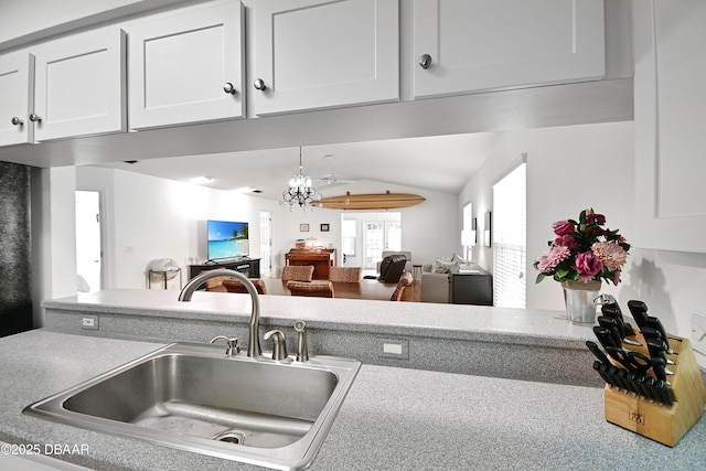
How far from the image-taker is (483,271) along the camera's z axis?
4578 mm

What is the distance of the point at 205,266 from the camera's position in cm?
630

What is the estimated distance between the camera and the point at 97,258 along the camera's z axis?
4836 mm

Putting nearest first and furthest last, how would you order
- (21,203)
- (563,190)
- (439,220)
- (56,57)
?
1. (56,57)
2. (21,203)
3. (563,190)
4. (439,220)

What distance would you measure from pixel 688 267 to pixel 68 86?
80.8 inches

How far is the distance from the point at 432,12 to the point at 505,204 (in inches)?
131

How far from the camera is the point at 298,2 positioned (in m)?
0.95

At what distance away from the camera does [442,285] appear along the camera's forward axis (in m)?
4.62

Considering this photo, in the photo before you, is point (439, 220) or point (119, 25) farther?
point (439, 220)

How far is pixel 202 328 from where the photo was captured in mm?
1370

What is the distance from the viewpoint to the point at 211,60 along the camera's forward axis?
101 cm

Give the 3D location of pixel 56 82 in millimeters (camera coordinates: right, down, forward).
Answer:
(-1091, -565, 1188)

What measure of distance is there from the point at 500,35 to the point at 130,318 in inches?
69.6

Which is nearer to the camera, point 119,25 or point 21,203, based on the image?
point 119,25

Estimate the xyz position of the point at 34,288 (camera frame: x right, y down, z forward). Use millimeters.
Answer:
(-1677, 279, 1698)

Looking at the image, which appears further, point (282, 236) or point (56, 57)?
point (282, 236)

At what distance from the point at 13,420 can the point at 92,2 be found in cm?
131

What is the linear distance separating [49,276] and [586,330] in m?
2.45

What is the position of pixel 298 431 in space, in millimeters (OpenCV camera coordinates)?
(-184, 660, 1083)

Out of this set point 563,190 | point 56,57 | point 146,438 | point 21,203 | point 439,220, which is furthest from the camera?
point 439,220

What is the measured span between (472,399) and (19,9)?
6.89 feet

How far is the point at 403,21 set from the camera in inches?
34.5

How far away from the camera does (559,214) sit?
2170 mm
